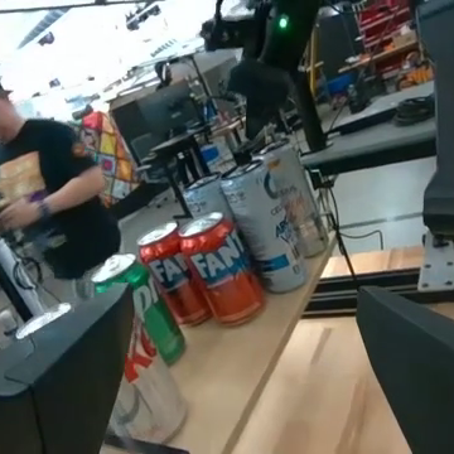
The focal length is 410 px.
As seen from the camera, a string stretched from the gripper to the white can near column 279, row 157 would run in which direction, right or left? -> Right
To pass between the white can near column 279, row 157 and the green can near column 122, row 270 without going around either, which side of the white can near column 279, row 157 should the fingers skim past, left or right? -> Left
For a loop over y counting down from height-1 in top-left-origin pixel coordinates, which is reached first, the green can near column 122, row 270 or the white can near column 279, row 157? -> The green can
